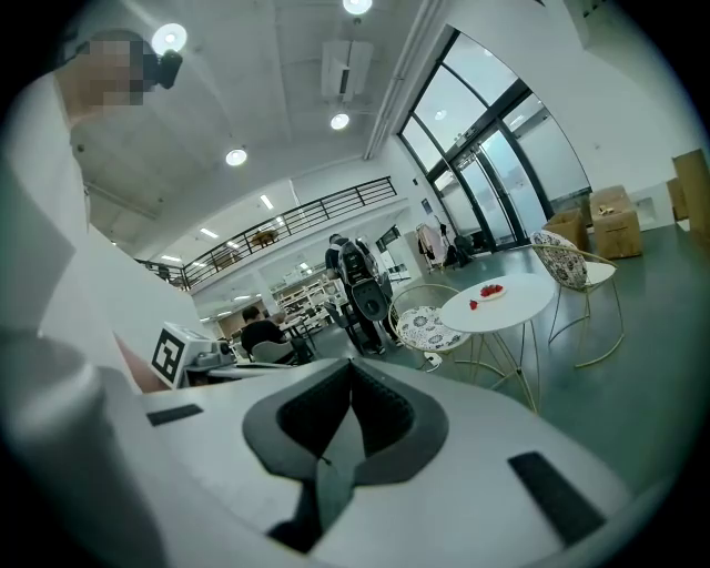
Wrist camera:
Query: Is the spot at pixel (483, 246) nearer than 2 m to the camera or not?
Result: no
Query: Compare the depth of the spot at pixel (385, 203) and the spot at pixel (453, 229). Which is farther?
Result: spot at pixel (385, 203)
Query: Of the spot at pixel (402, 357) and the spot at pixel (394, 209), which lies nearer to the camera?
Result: spot at pixel (402, 357)
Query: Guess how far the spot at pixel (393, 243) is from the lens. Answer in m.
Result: 5.70
